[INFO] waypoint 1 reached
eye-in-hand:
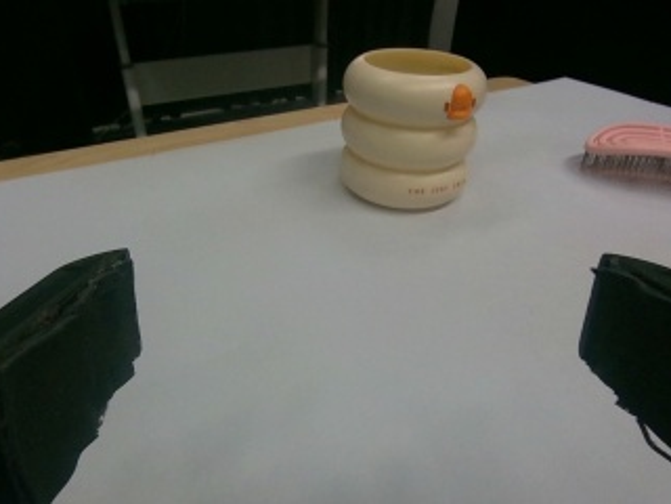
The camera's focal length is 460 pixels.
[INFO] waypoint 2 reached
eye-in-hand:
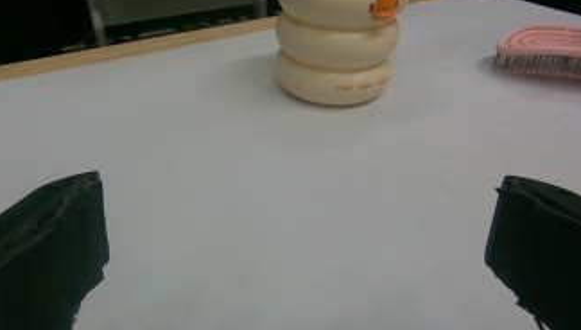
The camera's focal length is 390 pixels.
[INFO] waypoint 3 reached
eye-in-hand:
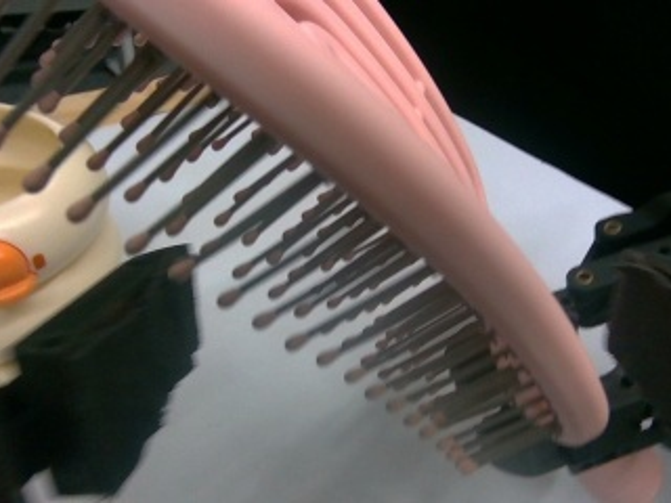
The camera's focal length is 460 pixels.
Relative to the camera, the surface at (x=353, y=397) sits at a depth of 23.1 cm.
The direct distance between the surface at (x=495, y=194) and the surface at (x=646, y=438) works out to 30.9 cm.
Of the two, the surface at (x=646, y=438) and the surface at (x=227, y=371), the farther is the surface at (x=227, y=371).
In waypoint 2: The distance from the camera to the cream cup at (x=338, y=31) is 29.3 cm.
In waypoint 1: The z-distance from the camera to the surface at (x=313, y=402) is 20.8 cm.
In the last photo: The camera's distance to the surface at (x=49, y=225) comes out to 15.9 cm.
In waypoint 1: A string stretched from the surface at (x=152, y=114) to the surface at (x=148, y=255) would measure 156.8 cm.
